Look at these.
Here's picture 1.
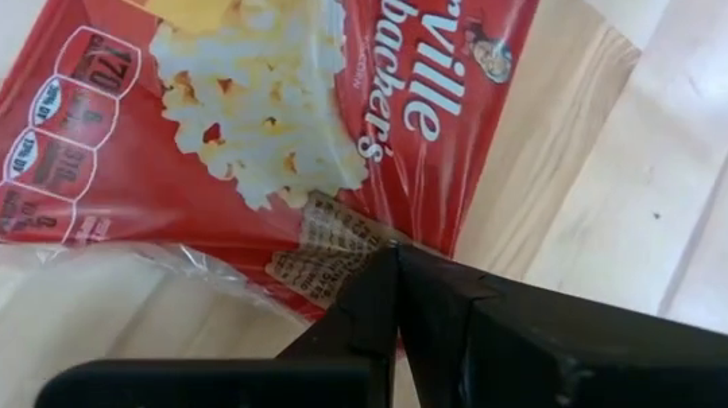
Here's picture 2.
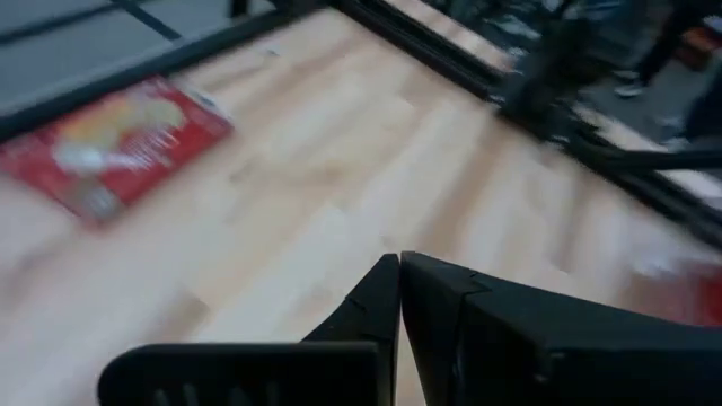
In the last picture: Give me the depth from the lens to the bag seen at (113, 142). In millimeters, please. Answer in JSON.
{"result_mm": 335}
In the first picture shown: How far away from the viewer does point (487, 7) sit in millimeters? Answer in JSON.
{"result_mm": 109}
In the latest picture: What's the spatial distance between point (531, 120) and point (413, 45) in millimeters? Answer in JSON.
{"result_mm": 231}
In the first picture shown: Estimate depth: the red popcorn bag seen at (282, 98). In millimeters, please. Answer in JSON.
{"result_mm": 105}
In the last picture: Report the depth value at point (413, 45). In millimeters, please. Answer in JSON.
{"result_mm": 618}
